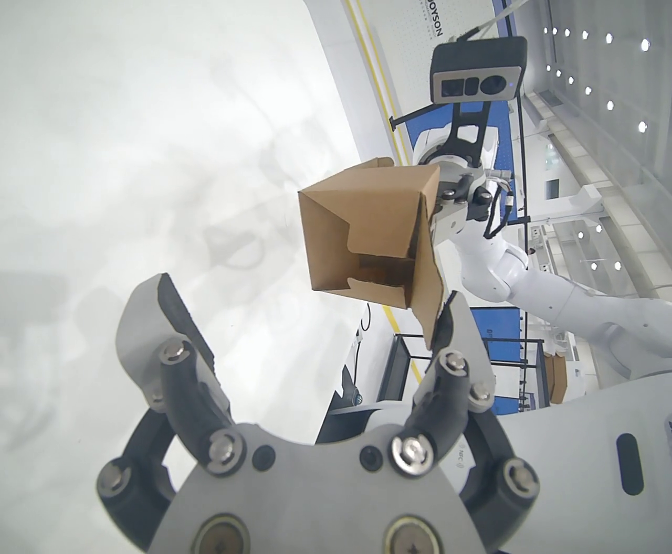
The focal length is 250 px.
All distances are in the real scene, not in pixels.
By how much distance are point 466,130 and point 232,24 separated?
0.33m

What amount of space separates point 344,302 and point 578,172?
655.5cm

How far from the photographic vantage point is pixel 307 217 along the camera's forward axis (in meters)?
0.18

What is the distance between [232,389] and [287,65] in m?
0.49

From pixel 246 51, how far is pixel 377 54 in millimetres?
2810

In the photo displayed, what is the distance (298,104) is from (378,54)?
8.970ft

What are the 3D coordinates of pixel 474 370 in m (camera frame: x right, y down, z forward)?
(0.054, 0.031, 0.087)

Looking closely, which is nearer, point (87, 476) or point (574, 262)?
point (87, 476)

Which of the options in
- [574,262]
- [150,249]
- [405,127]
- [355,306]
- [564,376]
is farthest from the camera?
[574,262]

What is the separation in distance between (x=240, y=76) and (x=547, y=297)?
0.61 m

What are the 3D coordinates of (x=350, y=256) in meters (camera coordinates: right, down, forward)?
(0.021, -0.019, 0.186)

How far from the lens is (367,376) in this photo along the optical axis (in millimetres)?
1814

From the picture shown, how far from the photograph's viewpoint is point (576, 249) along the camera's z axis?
4270 mm

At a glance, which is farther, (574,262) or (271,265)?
(574,262)

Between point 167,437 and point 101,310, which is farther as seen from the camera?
point 101,310

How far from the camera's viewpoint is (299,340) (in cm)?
39.2

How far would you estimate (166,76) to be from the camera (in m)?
0.24

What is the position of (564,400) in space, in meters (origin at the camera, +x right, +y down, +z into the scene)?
(1.497, 0.731, 1.437)

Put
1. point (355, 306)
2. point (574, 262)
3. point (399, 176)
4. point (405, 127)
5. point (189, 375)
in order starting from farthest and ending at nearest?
1. point (574, 262)
2. point (405, 127)
3. point (355, 306)
4. point (399, 176)
5. point (189, 375)

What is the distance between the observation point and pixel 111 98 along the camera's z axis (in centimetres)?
19.6

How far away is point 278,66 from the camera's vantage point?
37.5 cm

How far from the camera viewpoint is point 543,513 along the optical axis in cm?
28.2

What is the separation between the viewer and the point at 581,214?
165.46 inches
